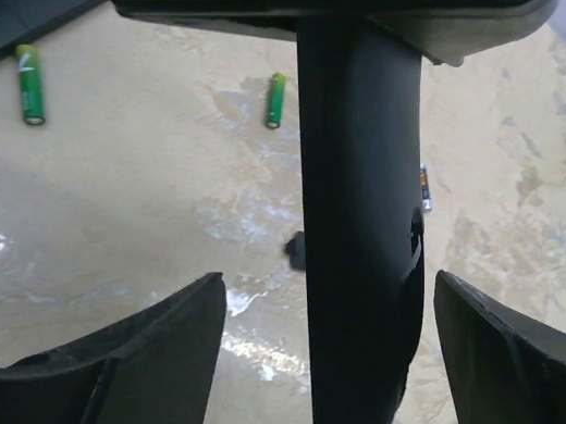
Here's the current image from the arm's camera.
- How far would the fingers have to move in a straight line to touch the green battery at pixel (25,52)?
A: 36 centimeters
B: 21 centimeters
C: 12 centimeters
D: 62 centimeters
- B
